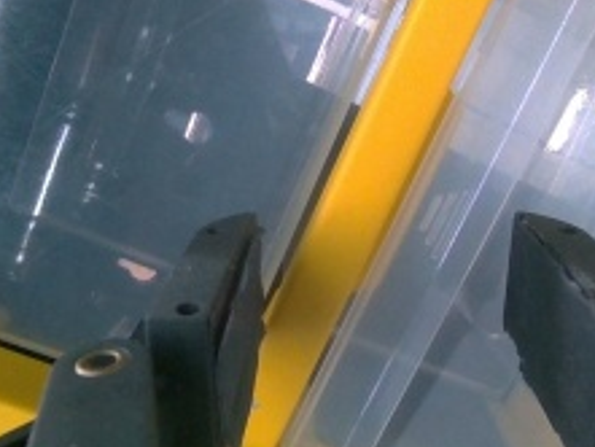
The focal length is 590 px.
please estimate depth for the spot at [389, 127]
about 10.0 centimetres
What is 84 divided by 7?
Twelve
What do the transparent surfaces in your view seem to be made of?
Clear plastic
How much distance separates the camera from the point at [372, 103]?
about 10.0 centimetres
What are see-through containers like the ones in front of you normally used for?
Storing and organizing things
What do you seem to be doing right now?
I seem to be positioning my gripper near a yellow bar between clear containers.
